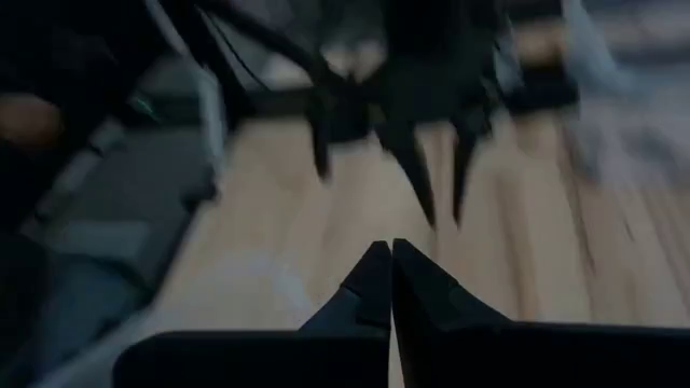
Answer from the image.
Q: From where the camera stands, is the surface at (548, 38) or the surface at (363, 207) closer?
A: the surface at (363, 207)
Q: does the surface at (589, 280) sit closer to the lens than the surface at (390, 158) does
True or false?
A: true
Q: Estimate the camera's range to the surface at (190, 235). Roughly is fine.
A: 482 mm
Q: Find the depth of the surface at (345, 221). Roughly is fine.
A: 433 mm
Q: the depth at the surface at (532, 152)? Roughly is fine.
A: 427 mm
